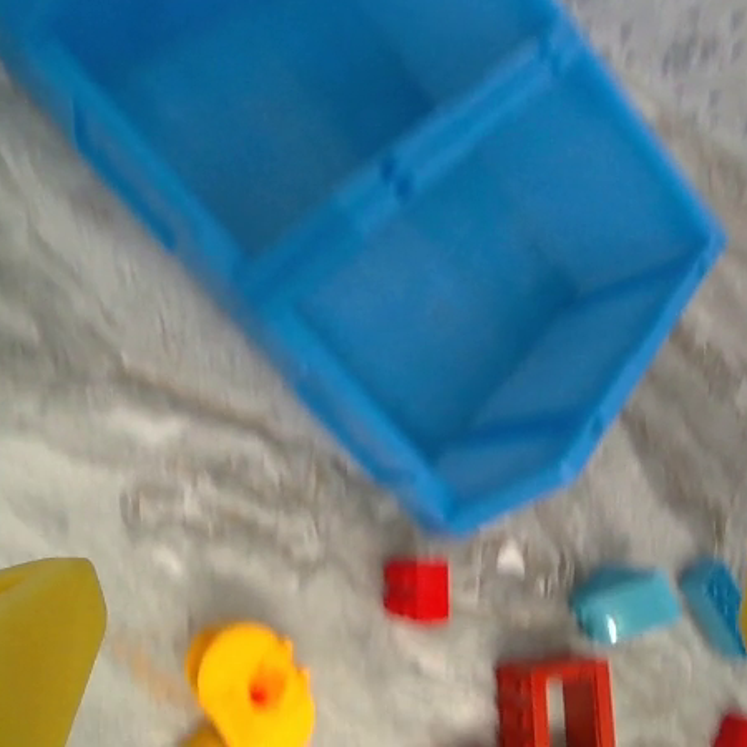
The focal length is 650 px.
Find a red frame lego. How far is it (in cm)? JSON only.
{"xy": [523, 681], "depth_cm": 35.3}
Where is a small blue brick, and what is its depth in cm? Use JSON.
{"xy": [711, 590], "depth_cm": 44.6}
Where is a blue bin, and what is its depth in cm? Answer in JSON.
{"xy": [412, 178], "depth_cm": 28.4}
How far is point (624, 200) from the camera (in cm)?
40.2
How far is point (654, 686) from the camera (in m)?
0.430
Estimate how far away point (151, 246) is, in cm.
33.4
